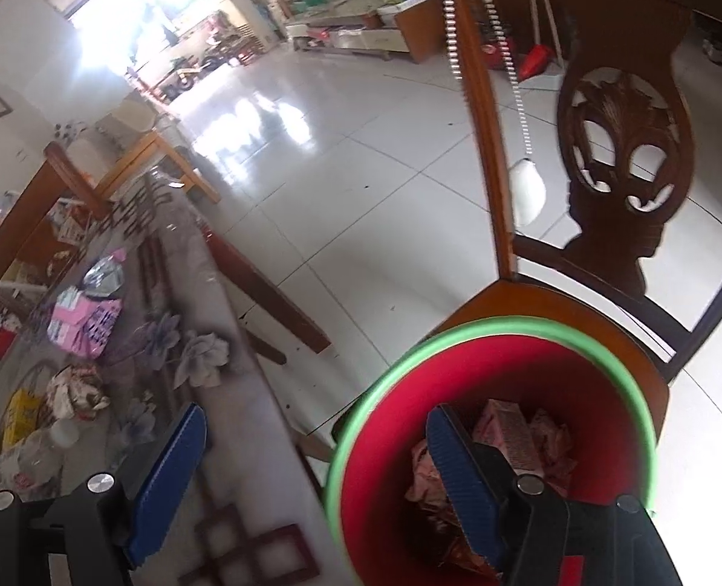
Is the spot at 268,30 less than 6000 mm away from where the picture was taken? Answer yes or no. yes
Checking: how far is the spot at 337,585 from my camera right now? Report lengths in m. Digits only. 0.162
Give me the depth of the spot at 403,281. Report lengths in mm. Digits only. 1196
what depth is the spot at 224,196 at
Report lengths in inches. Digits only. 80.2
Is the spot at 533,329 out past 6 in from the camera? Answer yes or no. yes
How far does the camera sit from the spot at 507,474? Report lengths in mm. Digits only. 78
